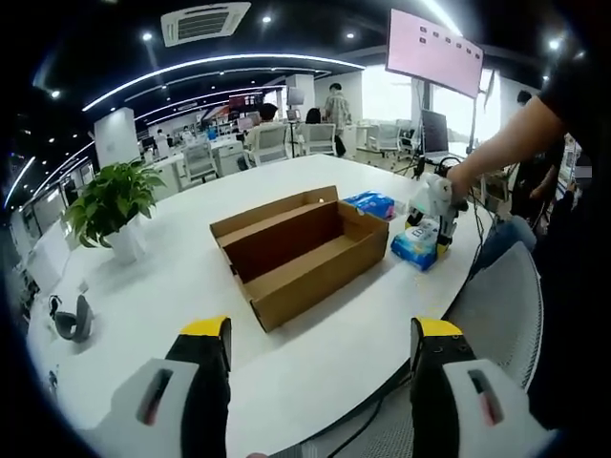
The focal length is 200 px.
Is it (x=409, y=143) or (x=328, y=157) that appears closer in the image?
(x=328, y=157)

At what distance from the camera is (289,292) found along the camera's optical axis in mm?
281

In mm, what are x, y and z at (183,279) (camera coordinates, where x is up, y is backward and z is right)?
(-113, -397, -322)

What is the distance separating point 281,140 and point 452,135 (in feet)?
11.917

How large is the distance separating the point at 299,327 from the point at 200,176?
10.385 feet

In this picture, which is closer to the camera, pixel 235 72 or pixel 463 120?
pixel 463 120

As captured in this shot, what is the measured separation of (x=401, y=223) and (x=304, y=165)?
0.733m

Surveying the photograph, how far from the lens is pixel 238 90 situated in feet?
16.203

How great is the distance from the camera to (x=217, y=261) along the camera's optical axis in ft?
1.470

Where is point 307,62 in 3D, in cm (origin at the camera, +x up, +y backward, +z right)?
(451.7, -394.5, -26.7)

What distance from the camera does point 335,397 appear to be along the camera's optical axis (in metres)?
0.203

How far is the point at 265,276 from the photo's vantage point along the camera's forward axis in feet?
1.327

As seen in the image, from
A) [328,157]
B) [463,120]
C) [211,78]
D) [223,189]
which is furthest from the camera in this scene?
[211,78]

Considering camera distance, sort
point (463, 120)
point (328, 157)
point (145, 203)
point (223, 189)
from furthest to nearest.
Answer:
1. point (463, 120)
2. point (328, 157)
3. point (223, 189)
4. point (145, 203)

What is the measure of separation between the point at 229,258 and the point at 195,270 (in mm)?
149

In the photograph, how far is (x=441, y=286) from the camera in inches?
13.74

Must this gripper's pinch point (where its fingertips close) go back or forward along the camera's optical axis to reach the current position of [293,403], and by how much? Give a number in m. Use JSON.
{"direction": "forward", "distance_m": 0.073}

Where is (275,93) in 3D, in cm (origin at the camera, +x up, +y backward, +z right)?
(447.9, -531.1, -137.7)

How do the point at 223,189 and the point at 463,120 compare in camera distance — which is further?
the point at 463,120

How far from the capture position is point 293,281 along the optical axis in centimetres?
27.7

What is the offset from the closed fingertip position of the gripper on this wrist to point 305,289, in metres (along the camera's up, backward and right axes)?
(-0.038, -0.179, -0.016)

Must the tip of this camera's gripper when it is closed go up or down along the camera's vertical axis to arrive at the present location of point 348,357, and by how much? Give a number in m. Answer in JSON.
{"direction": "down", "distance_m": 0.136}

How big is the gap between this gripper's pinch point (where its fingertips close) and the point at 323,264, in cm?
17.9

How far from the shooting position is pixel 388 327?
292mm

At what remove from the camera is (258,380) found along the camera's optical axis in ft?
0.738

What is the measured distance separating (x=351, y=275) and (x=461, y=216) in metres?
0.506

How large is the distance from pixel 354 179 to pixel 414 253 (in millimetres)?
557
